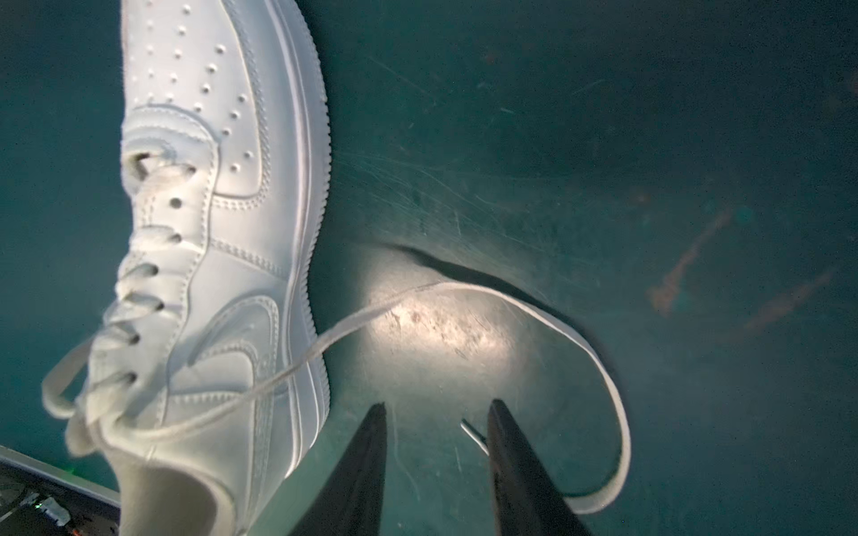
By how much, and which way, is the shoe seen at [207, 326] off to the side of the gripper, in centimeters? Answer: 9.1 left
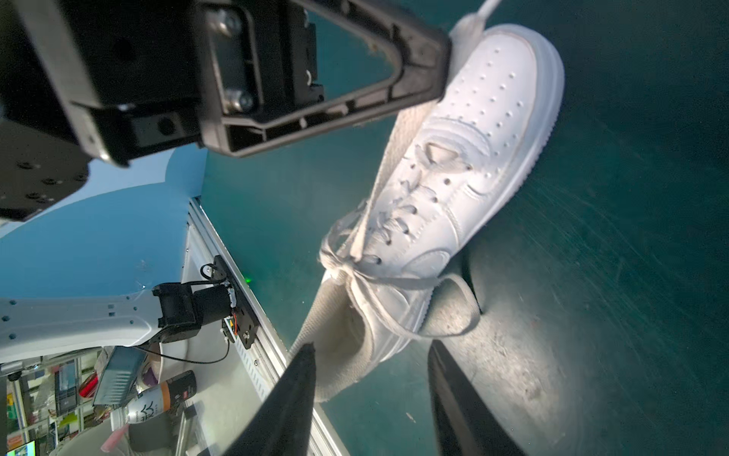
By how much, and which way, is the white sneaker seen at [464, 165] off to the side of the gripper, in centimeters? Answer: 6.0 right
